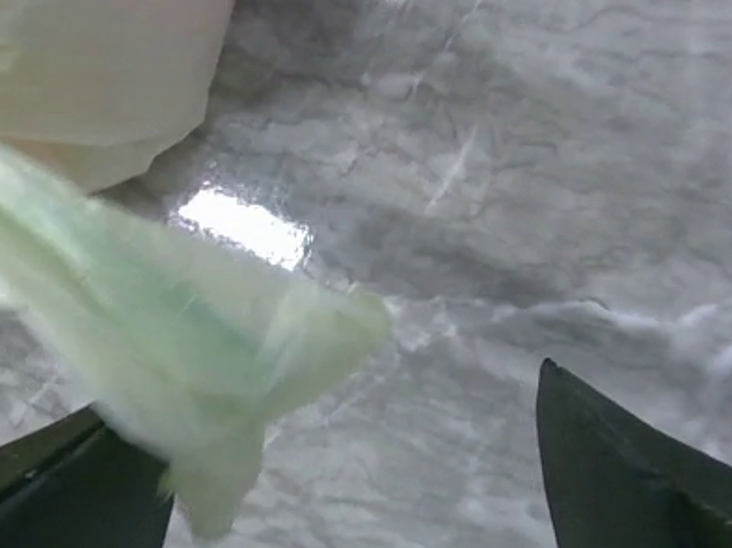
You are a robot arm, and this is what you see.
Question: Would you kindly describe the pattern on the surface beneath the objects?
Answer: It has a marbled grey pattern with white and darker veins.

Question: please estimate depth for the bare grey marbled counter at (613, 127)
Report lengths in millimeters. A rough figure will do.
Answer: 197 millimetres

Question: From the camera, how far is the spot at pixel (185, 390)? Report lengths in millimeters. A rough figure will do.
Answer: 112 millimetres

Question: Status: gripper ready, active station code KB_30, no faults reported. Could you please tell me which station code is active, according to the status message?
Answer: KB_30

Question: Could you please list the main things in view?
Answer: Pale green plastic, a cream-coloured wrapped item, a grey surface and two dark gripper fingers

Question: Checking: how far is the bare grey marbled counter at (613, 127) from the spot at pixel (248, 99)? Report lengths in millimeters. A rough figure will do.
Answer: 105 millimetres

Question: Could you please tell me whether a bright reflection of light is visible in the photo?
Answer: Yes, it is.

Question: What is the depth value of the spot at pixel (226, 144)? Report lengths in millimeters. A rough figure will do.
Answer: 225 millimetres

